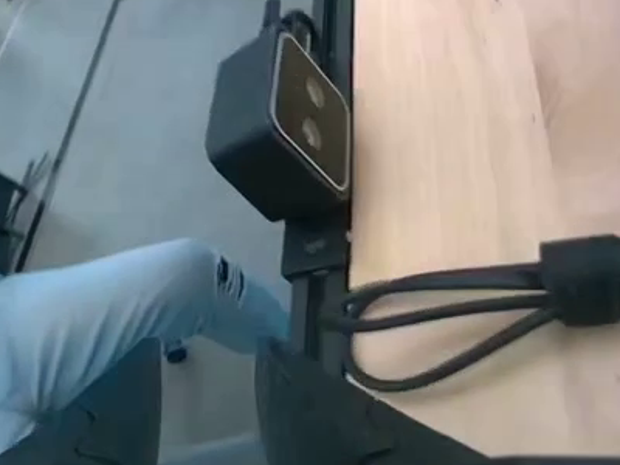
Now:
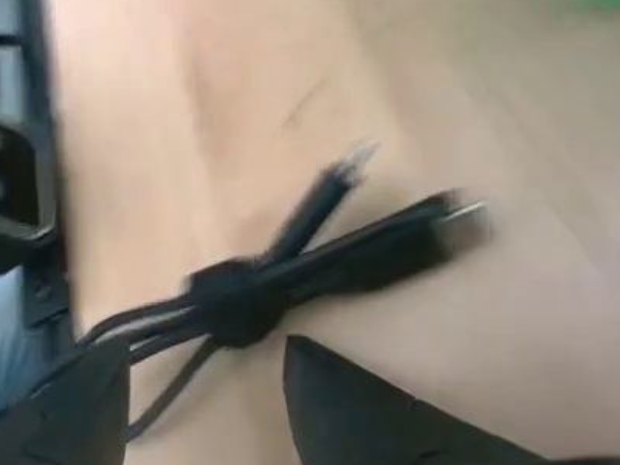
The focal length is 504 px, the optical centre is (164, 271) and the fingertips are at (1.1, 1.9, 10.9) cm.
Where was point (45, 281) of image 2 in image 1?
[322, 235]
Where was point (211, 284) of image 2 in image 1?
[573, 257]
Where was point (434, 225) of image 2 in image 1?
out of view
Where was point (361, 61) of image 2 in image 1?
out of view
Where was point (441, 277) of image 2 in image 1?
out of view
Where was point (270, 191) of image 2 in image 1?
out of view
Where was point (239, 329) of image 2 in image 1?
[594, 306]
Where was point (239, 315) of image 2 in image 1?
[602, 292]
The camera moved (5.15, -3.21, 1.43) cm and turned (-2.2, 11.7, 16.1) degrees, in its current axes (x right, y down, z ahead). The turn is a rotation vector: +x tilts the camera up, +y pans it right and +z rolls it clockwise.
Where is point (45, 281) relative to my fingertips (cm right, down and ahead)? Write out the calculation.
Match in image 1: (322, 235)
Lens distortion: small
Corrected for the turn = (322, 235) rotated by (2.2, -11.7, -16.1) degrees = (198, 190)
Parallax in x = 198 - 45 = 153 px
Pixels from centre = 198 - 164 = 34 px
Depth = (focal length * move right - pixels from centre * move ahead) / parallax = (504 * 5.15 - 34 * 1.43) / 153 = (2595.6 - 48.62) / 153 = 2546.98 / 153 = 16.6 cm
Right of the camera = (x - centre x) * depth / focal length = (45 - 164) * 16.6 / 504 = -3.9 cm
Down from the camera = (y - centre y) * depth / focal length = (281 - 271) * 16.6 / 504 = 0.3 cm
From the fingertips = (right, down, depth) - fingertips = (-3.9, 0.3, 16.6) - (1.1, 1.9, 10.9) = (-5.0, -1.6, 5.7) cm
Between the fingers? no
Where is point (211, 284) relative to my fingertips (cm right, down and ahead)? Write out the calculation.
Match in image 1: (573, 257)
Lens distortion: small
Corrected for the turn = (573, 257) rotated by (2.2, -11.7, -16.1) degrees = (408, 154)
Parallax in x = 408 - 211 = 197 px
Pixels from centre = 408 - 164 = 244 px
Depth = (focal length * move right - pixels from centre * move ahead) / parallax = (504 * 5.15 - 244 * 1.43) / 197 = (2595.6 - 348.92) / 197 = 2246.68 / 197 = 11.4 cm
Right of the camera = (x - centre x) * depth / focal length = (211 - 164) * 11.4 / 504 = 1.1 cm
Down from the camera = (y - centre y) * depth / focal length = (284 - 271) * 11.4 / 504 = 0.3 cm
From the fingertips = (right, down, depth) - fingertips = (1.1, 0.3, 11.4) - (1.1, 1.9, 10.9) = (0.0, -1.6, 0.5) cm
Between the fingers? maybe
